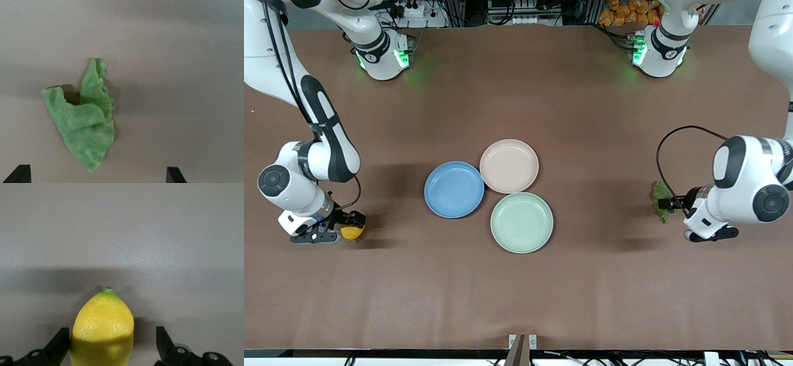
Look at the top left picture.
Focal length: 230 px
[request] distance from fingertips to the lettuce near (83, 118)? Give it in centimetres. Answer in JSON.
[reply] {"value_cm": 8.4}
